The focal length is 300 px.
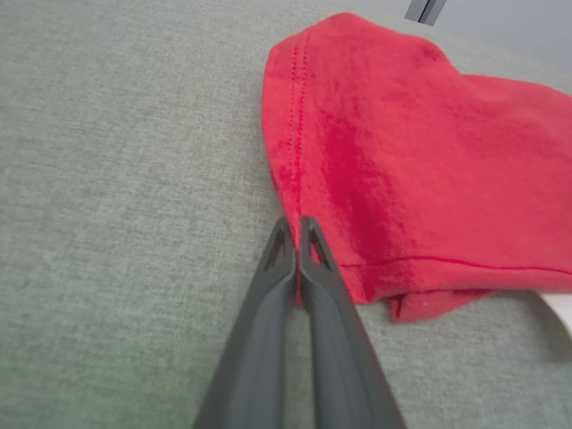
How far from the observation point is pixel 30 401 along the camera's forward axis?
7.7cm

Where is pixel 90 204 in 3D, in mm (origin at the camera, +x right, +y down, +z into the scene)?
(-67, -3, 105)

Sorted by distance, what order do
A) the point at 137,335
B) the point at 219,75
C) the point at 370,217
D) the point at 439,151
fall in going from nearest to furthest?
the point at 137,335 → the point at 370,217 → the point at 439,151 → the point at 219,75

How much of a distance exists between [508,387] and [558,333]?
0.034m

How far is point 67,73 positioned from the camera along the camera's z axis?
14.1cm

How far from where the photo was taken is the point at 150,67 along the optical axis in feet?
0.498

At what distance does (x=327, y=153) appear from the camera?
12.3 cm

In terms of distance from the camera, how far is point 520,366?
3.85 inches

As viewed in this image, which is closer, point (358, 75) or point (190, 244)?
point (190, 244)

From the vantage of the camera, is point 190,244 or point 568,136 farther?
point 568,136

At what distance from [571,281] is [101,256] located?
0.547 ft

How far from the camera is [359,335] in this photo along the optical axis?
2.50 inches

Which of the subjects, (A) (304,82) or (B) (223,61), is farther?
(B) (223,61)

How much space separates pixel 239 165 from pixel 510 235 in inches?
4.46

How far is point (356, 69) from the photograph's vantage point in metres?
0.137

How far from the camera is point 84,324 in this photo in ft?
0.285

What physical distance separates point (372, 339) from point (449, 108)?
11.8 cm

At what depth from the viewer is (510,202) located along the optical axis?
12.3cm

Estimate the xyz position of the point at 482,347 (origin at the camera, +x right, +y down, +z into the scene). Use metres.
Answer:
(0.068, 0.046, 0.099)

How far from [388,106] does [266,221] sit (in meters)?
0.078

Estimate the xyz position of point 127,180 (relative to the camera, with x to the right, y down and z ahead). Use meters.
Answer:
(-0.058, -0.013, 0.113)

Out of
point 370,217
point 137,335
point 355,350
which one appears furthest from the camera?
point 370,217

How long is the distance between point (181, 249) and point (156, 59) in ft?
0.369
